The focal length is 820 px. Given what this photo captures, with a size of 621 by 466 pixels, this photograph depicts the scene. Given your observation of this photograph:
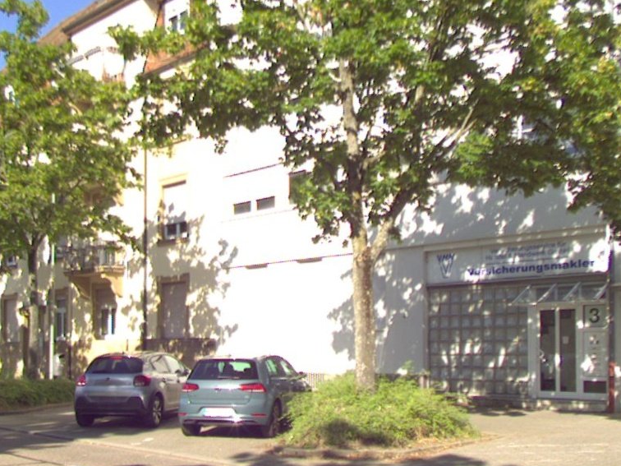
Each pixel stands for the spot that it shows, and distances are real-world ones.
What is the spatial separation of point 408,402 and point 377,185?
352cm

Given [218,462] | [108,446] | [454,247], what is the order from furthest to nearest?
[454,247] > [108,446] > [218,462]

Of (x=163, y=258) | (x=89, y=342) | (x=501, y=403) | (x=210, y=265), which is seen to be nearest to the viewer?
(x=501, y=403)

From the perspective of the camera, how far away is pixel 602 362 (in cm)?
1807

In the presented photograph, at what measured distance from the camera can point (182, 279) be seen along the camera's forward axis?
27.7m

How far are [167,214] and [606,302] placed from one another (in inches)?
628

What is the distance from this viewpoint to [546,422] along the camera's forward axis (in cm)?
1626

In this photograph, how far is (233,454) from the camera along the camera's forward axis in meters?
12.3

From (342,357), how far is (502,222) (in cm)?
586

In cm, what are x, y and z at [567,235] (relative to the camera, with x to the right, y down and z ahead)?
(562, 9, 1878)

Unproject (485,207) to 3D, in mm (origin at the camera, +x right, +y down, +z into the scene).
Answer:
(4111, -547, 20108)

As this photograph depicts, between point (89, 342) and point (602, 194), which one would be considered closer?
point (602, 194)

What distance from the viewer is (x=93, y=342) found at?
30.9m

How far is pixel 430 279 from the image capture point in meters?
21.2

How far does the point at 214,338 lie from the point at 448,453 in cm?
1495

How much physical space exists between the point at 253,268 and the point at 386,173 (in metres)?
11.9

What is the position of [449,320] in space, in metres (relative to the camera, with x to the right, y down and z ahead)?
(3.46, 2.16, 20.77)

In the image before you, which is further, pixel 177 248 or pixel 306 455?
pixel 177 248

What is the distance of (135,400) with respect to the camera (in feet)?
50.2

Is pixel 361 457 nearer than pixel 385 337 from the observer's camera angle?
Yes

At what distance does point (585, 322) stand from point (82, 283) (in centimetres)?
1955

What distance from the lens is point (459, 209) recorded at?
2057 cm

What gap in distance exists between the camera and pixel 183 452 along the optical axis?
41.5ft
